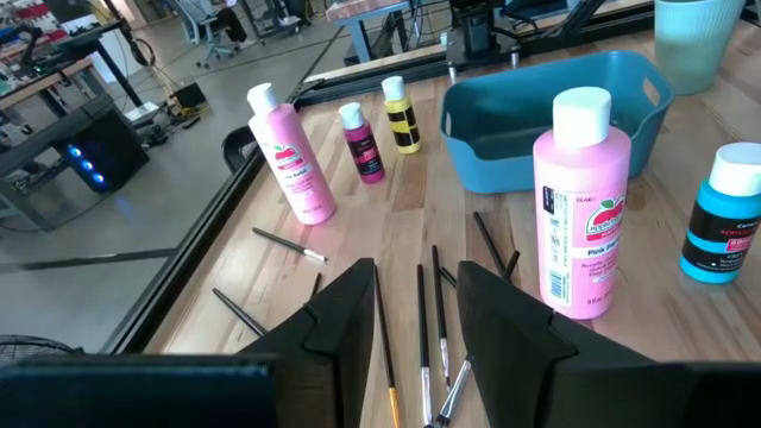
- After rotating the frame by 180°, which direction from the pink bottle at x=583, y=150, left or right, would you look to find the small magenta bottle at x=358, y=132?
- right
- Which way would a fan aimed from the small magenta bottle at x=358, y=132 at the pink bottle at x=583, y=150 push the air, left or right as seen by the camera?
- right
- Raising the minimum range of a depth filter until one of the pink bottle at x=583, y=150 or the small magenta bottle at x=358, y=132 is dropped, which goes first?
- the pink bottle
